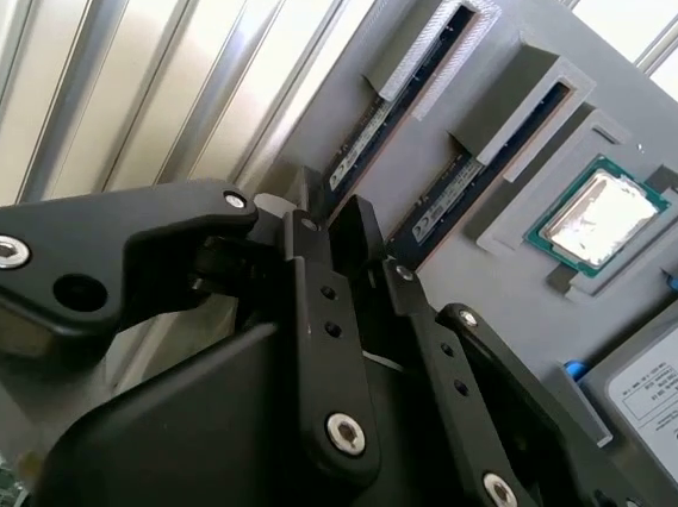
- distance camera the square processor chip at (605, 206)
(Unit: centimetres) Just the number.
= 16.0
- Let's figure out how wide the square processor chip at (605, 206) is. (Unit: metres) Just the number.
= 0.036
